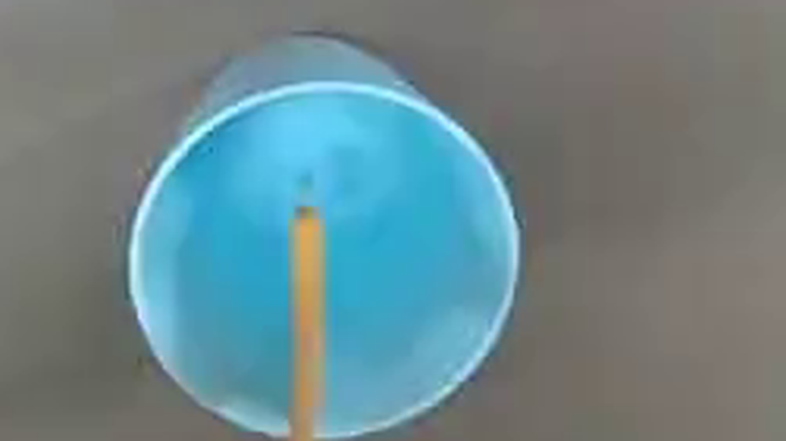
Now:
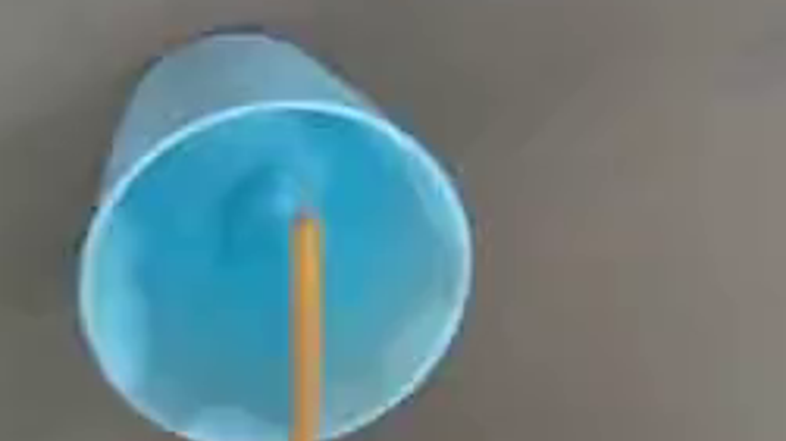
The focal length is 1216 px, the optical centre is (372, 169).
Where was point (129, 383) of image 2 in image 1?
[169, 355]
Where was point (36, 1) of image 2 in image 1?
out of view
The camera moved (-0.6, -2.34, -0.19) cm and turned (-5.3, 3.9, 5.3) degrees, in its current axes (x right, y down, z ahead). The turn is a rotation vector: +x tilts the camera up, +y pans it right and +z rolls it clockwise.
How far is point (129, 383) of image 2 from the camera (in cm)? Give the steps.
In image 1: (169, 355)
Lens distortion: small
Without the rotation = (169, 355) rotated by (5.3, -3.9, -5.3) degrees = (99, 265)
Disparity in y = 265 - 383 = -118 px
Pixels from centre = 265 - 169 = 96 px
Depth = (focal length * move down - pixels from centre * move ahead) / disparity = (1216 * (-2.34) - 96 * (-0.19)) / (-118) = (-2845.44 - (-18.24)) / (-118) = -2827.2 / (-118) = 24.0 cm
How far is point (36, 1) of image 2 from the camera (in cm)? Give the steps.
In image 1: out of view, so can't triangulate
Depth: about 28.5 cm
